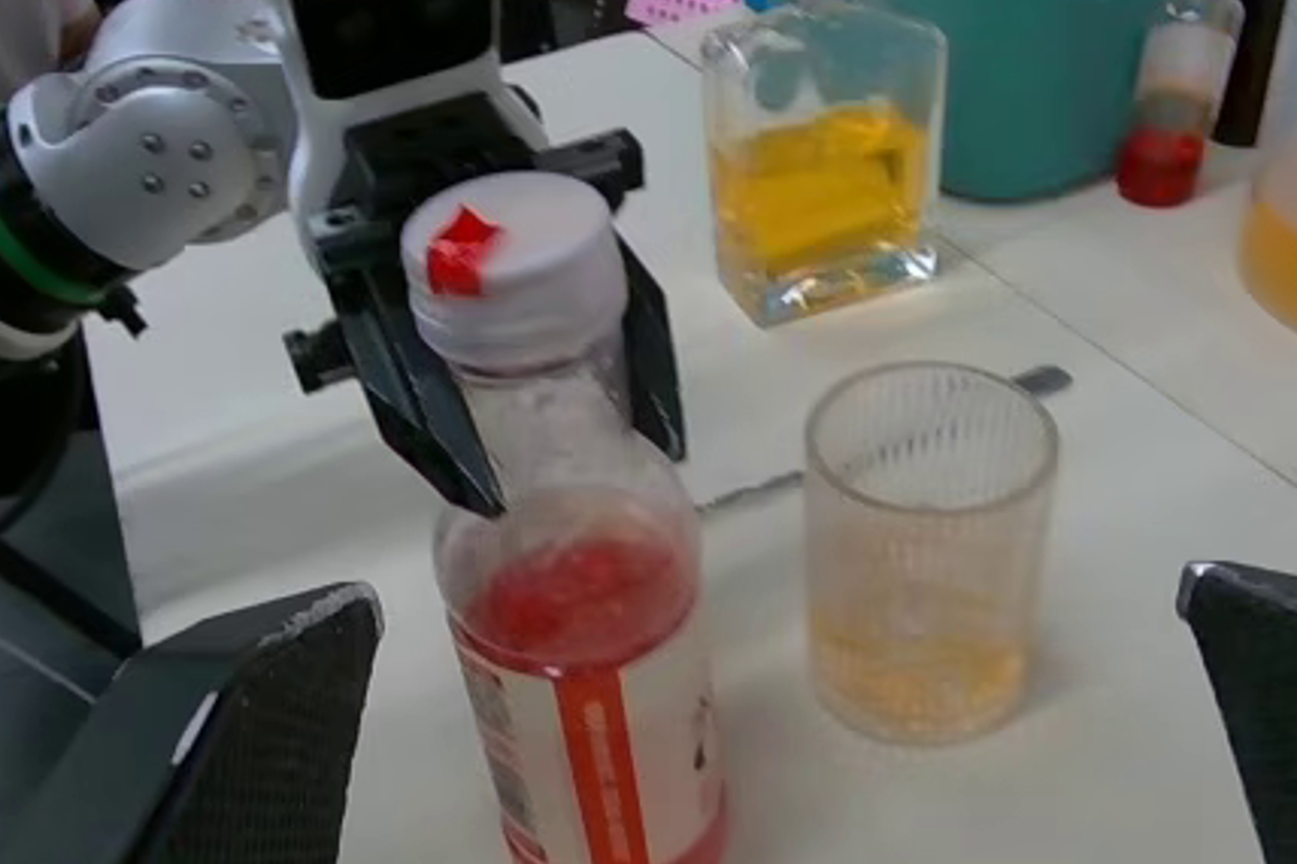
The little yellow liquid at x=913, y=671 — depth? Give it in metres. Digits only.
0.342

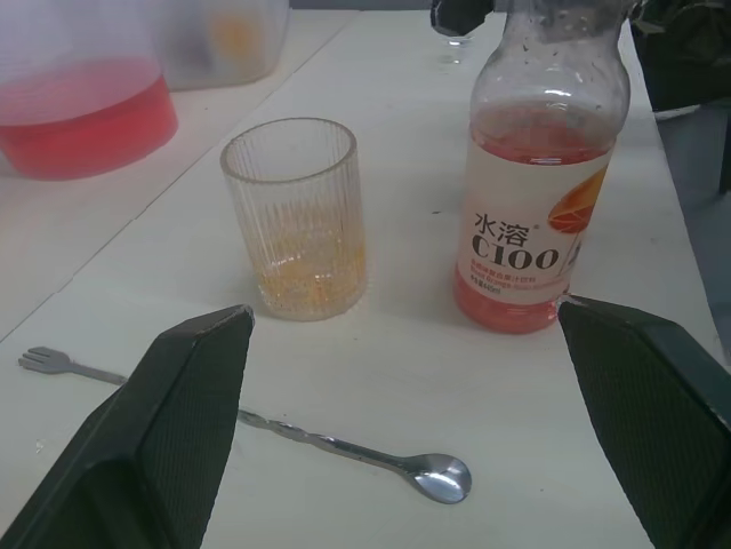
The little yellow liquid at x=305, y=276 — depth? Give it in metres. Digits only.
0.245

